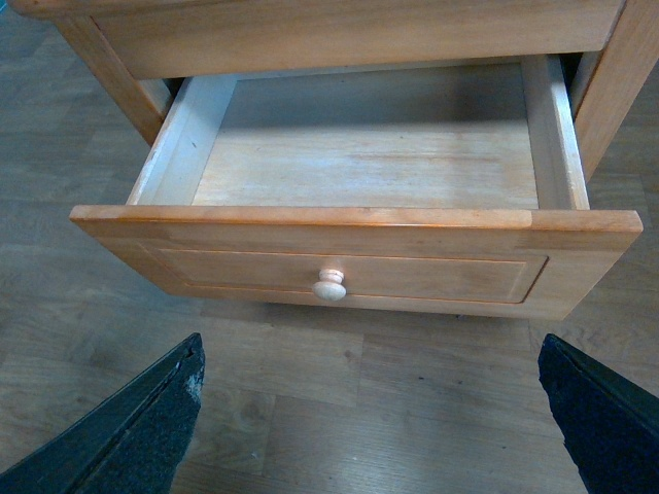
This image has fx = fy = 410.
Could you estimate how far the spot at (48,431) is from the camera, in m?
The camera is 0.64 metres from the spot at (48,431).
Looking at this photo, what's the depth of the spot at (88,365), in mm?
That's 688 millimetres.
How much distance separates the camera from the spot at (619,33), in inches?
Around 11 inches.
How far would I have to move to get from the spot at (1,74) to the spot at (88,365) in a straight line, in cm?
I get 106 centimetres.
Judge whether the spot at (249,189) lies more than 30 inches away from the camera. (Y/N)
N
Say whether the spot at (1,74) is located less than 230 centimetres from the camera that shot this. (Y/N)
Y
